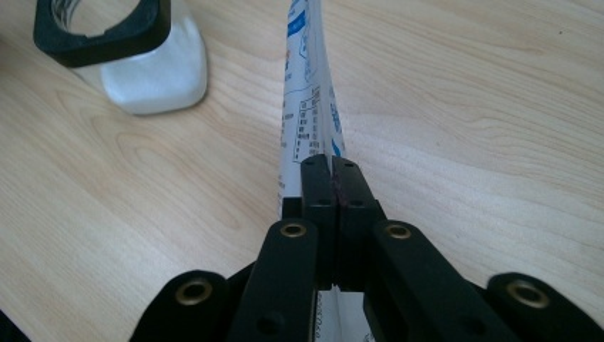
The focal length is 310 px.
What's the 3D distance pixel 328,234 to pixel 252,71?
Approximately 198 mm.
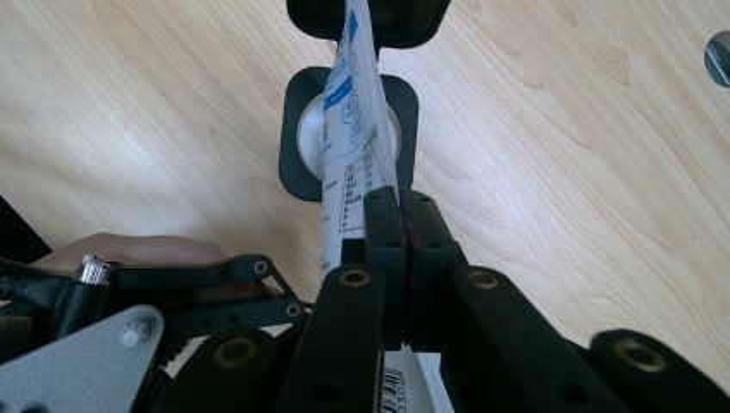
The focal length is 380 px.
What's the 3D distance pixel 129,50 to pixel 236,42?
Approximately 75 mm.
